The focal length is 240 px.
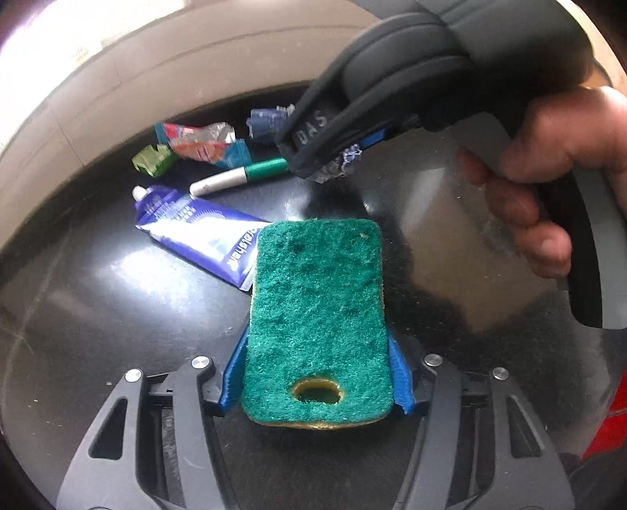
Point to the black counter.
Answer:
[98, 314]

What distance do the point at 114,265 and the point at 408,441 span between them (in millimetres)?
257

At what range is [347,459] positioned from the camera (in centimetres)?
9.2

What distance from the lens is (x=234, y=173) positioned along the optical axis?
0.186 m

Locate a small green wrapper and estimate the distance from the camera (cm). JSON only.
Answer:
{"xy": [151, 159], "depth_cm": 20.5}

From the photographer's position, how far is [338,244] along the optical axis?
0.115 m

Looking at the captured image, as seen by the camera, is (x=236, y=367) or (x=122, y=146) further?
(x=122, y=146)

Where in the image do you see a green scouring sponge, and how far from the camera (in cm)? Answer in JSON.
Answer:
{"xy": [318, 314], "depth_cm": 10.0}

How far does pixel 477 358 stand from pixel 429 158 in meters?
0.189

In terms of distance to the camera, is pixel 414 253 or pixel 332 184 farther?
pixel 332 184

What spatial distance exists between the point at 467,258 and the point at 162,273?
227 millimetres

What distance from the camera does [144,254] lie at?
16.4 centimetres

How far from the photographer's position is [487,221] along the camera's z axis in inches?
6.60

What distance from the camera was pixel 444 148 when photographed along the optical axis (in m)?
0.222

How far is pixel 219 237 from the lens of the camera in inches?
6.23

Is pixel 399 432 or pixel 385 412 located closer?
pixel 385 412

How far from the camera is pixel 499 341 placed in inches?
4.64

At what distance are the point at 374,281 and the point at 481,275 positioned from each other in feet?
0.330

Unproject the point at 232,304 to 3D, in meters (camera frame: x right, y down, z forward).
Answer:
(-0.050, 0.031, 0.142)

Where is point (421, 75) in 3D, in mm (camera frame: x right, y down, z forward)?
(29, -48, 46)
